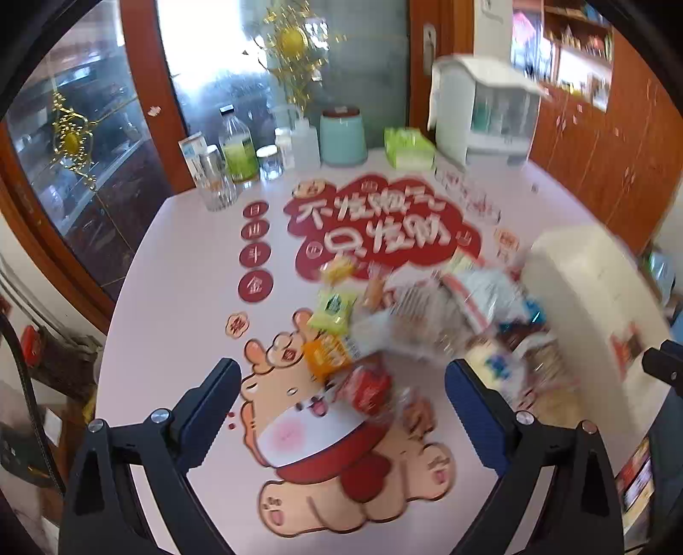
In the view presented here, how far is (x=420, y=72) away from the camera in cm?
48.5

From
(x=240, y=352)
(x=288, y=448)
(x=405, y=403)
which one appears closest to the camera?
(x=288, y=448)

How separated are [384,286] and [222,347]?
0.760 feet

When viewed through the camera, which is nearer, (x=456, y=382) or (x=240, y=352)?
(x=456, y=382)

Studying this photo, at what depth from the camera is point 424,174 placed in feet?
1.780

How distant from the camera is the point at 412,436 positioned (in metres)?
0.235

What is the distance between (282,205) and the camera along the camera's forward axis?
0.494 meters

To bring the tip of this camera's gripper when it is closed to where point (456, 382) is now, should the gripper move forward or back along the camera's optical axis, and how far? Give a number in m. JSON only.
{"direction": "back", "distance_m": 0.033}

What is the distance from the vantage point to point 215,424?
0.081m

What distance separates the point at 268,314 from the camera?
0.339 m

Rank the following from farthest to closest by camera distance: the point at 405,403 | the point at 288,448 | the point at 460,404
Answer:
the point at 405,403
the point at 288,448
the point at 460,404

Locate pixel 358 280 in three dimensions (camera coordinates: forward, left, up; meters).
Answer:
(0.365, -0.026, 0.013)

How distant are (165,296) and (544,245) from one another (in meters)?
0.589

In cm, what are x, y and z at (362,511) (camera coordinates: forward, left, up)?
(18.9, -2.2, -21.8)

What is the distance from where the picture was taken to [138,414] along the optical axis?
0.250 meters

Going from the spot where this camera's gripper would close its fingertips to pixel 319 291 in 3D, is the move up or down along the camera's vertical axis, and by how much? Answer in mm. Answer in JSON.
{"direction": "up", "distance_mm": 32}

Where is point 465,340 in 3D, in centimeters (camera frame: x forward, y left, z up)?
(24.6, -12.9, -5.2)

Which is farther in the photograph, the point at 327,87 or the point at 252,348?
the point at 327,87

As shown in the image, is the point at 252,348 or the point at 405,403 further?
the point at 252,348

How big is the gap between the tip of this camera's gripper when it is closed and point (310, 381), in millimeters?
169

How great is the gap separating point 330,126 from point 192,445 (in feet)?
1.968

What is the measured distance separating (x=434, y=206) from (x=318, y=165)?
294mm

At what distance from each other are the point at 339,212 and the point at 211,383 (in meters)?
0.419

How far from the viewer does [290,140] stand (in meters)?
0.518

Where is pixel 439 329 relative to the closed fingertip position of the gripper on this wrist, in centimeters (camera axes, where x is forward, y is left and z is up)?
(10.9, -9.6, -0.4)

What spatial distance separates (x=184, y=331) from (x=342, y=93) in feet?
2.097

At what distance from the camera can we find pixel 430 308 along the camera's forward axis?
260 mm
